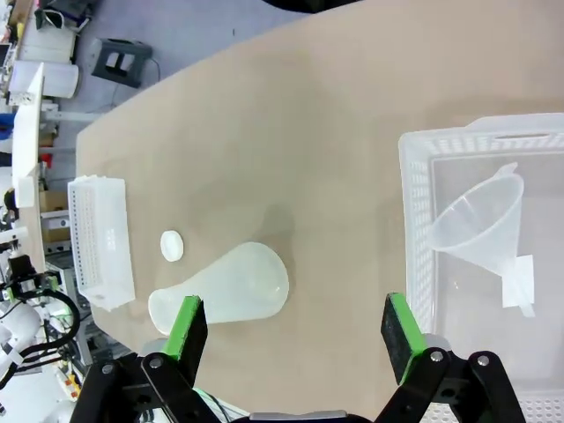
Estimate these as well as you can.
1. Given the point at (421, 247) and the flask at pixel (233, 285), return the one closer to the camera.
The point at (421, 247).
2. Given the point at (353, 57) and the point at (123, 96), return the one closer to the camera.
The point at (353, 57).
3. Given the point at (239, 110) and the point at (107, 53), return the one closer to the camera.
The point at (239, 110).
4. Given the point at (234, 18) and the point at (169, 312), return the one closer to the camera.
The point at (169, 312).
5. Estimate, in the real 3D scene, the distance from the point at (239, 110) to the flask at pixel (233, 285).
Around 24.3 cm.
